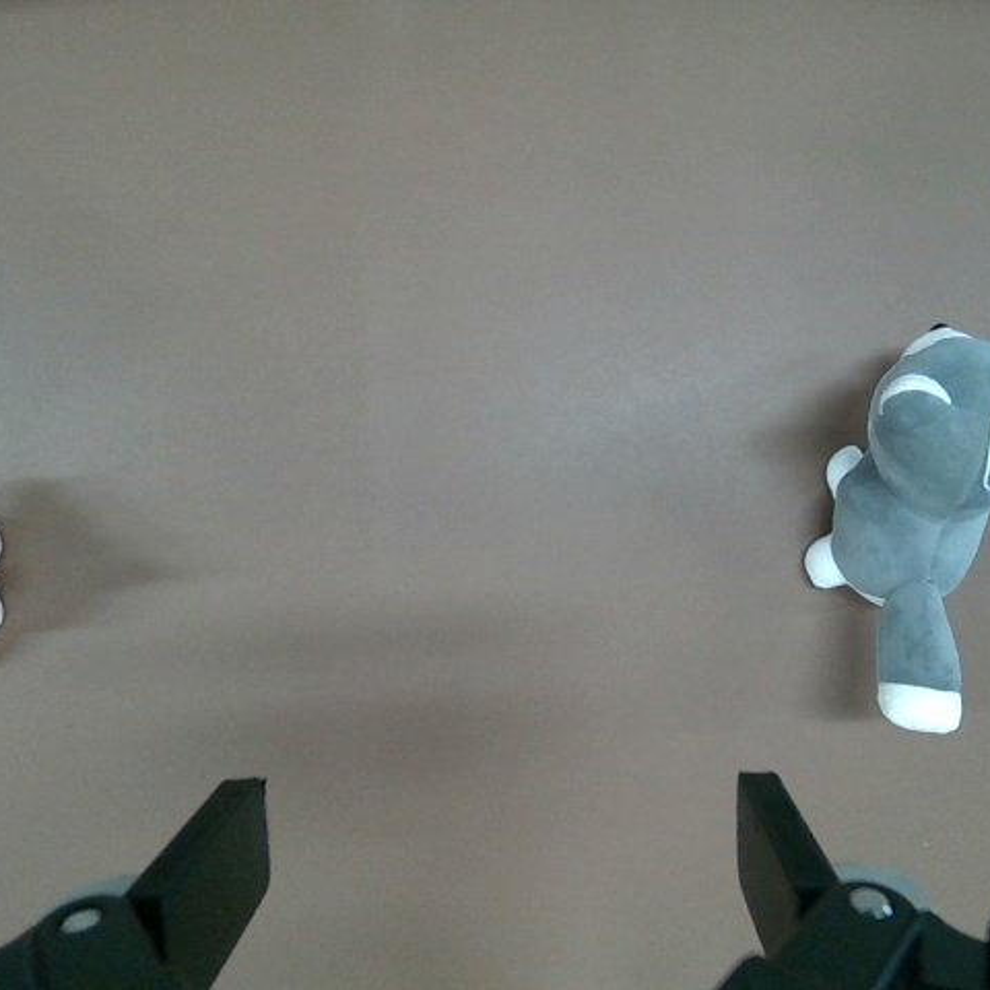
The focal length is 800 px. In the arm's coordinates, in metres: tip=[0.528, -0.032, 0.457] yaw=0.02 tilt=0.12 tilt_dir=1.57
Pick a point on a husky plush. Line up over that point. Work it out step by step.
Husky plush: at (970, 421)
Spot straight below the gripper: (535, 576)
Error right in the image ≈ 0.268 m
Error up in the image ≈ 0.104 m
Image right, in the arm's axes = (cos(yaw), sin(yaw)) = (cos(0.02), sin(0.02)) = (1.000, 0.020)
Image up, in the arm's axes = (-sin(yaw), cos(yaw)) = (-0.020, 1.000)
Move = error right × image right + error up × image up = 0.268 × (1.000, 0.020) + 0.104 × (-0.020, 1.000) = (0.266, 0.109) m
New position = tip + move = (0.528, -0.032) + (0.266, 0.109) = (0.794, 0.077) m
Length of the move = √(0.266² + 0.109²) = 0.287 m
Already lined up (within 0.02 m)? 0.287 ≥ 0.02, so no
